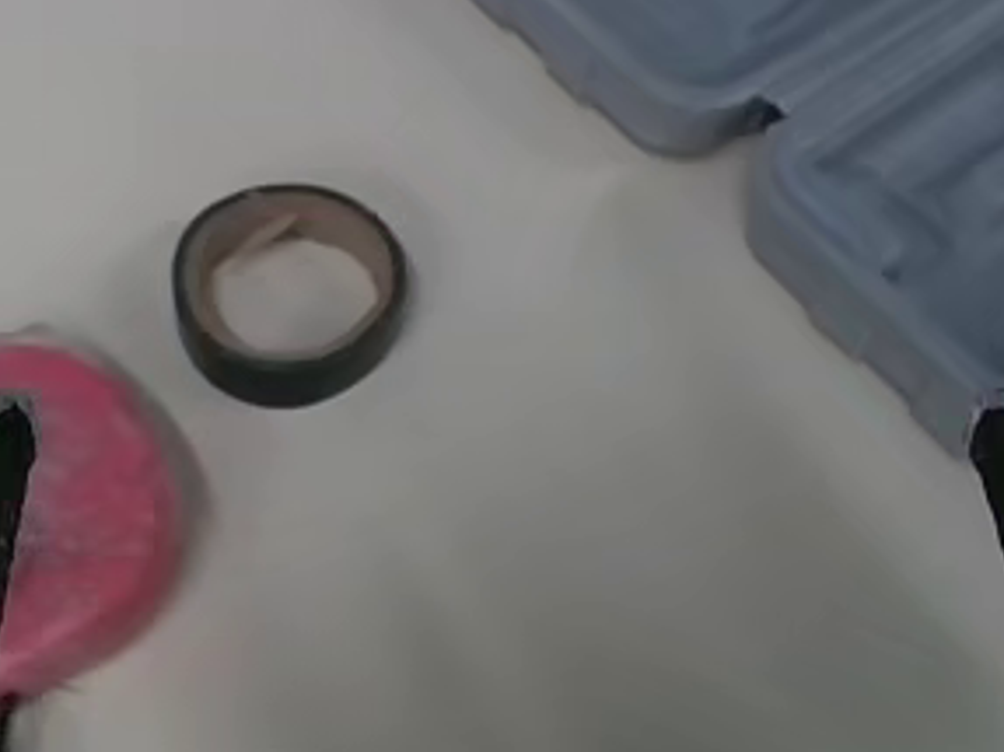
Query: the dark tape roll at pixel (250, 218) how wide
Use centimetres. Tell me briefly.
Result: Maybe 4.2 cm.
